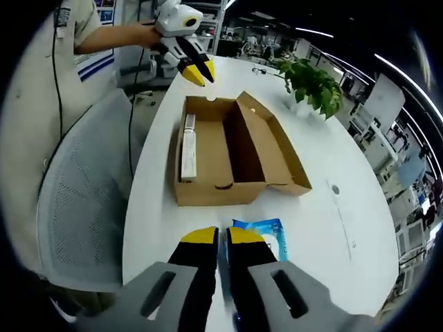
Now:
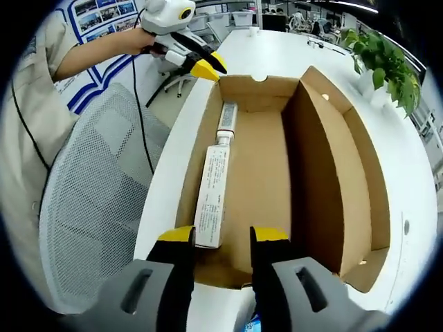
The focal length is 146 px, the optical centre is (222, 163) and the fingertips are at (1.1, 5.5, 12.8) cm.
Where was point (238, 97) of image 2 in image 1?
[195, 110]
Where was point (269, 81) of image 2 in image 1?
[217, 101]
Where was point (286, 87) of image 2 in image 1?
[227, 105]
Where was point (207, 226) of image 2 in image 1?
[188, 167]
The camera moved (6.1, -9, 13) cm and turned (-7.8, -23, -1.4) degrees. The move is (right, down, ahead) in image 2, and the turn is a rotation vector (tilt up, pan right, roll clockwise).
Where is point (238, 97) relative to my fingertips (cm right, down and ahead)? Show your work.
Same point in image 1: (195, 110)
Lens distortion: too large to triangulate
Estimated depth ≈ 26.0 cm
Right of the camera ≈ 3.1 cm
Down from the camera ≈ -12.8 cm
Offset = (right, down, depth) − fingertips = (3.1, -12.8, 26.0) − (1.1, 5.5, 12.8) = (2.0, -18.3, 13.2) cm
If I closed now, would that point be between the fingertips? no
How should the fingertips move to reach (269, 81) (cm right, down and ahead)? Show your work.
Same point in image 1: (217, 101)
Lens distortion: too large to triangulate
Estimated depth ≈ 21.8 cm
Right of the camera ≈ 8.3 cm
Down from the camera ≈ -14.5 cm
Offset = (right, down, depth) − fingertips = (8.3, -14.5, 21.8) − (1.1, 5.5, 12.8) = (7.2, -20.0, 9.0) cm
If I closed now, would that point be between the fingertips? no
